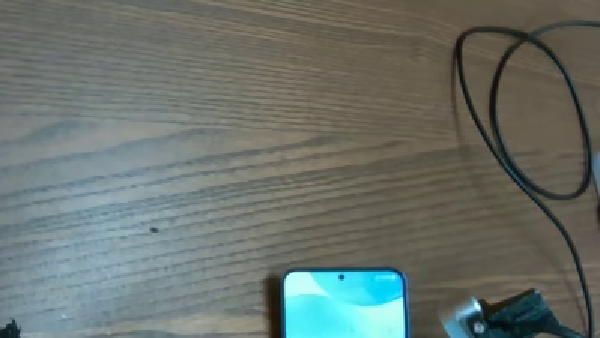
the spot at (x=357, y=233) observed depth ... 14.4 inches
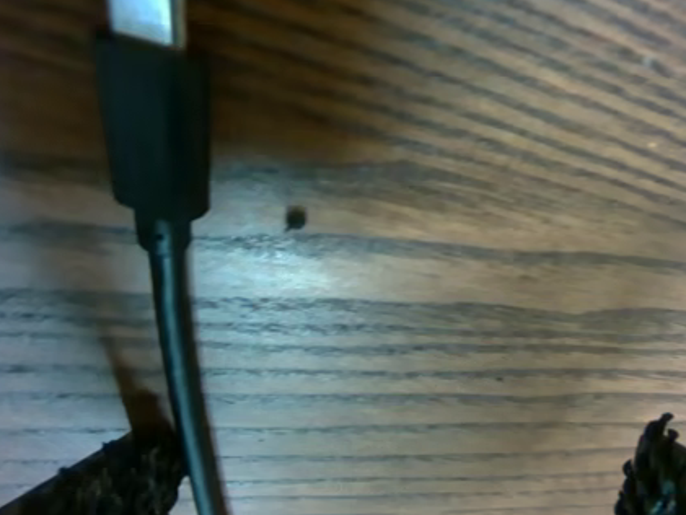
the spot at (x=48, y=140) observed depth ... 2.7 inches
